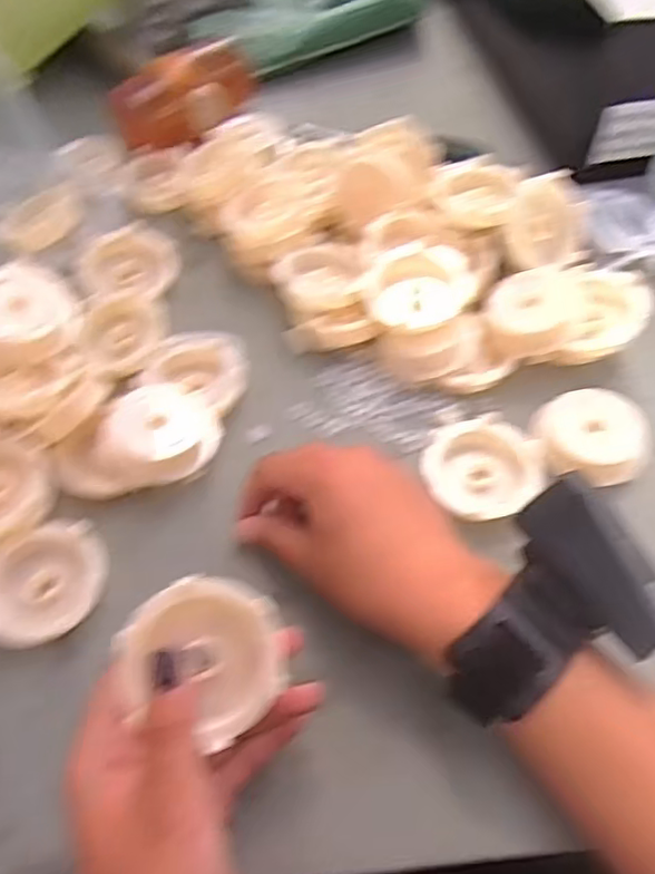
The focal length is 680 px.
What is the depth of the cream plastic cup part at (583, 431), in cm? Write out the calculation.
Opposite edges: (530, 432), (651, 432)
Real span ≈ 6.5 cm
Span in the image = 651 - 530 = 121 px
Distance = focal length · real span / span in the image = 680 · 6.5 / 121 = 36.5 cm
